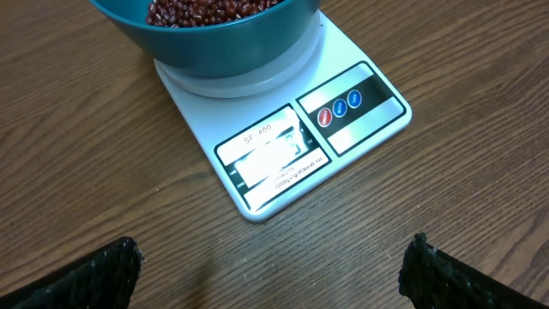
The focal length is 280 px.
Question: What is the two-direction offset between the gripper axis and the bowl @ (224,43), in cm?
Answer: 2.8 left, then 6.0 up

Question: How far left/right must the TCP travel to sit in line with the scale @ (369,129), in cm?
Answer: 7.1 right

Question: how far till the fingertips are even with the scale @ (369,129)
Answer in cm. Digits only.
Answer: 12.7

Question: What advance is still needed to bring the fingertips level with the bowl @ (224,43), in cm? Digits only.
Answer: 9.4

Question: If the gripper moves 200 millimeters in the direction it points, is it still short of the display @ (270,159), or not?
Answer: No

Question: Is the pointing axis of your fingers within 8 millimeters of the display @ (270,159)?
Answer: No

